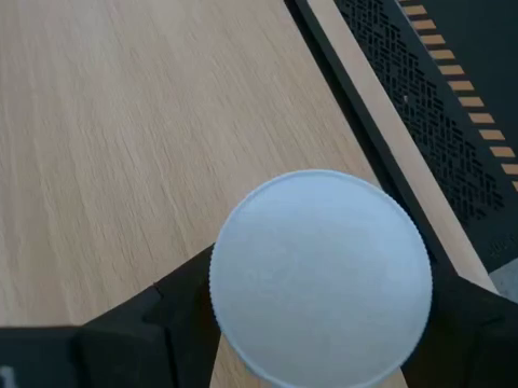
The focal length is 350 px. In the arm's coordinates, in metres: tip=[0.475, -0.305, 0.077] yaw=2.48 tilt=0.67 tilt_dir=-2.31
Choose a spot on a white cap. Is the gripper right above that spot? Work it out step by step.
White cap: pixel (322, 274)
Spot straight below the gripper: (300, 254)
Offset right in the image ≈ -0.003 m
Offset up in the image ≈ -0.010 m
Image right, in the arm's axes = (cos(yaw), sin(yaw)) = (cos(2.48), sin(2.48)) = (-0.789, 0.614)
Image up, in the arm's axes = (-sin(yaw), cos(yaw)) = (-0.614, -0.789)
Move = offset right * image right + offset up * image up = -0.003 * (-0.789, 0.614) + (-0.010) * (-0.614, -0.789) = (0.009, 0.006) m
New position = tip + move = (0.475, -0.305) + (0.009, 0.006) = (0.484, -0.299) m
Distance to move = sqrt(0.009^2 + 0.006^2) = 0.011 m
Lined up (within 0.02 m)? 0.011 < 0.02, so yes
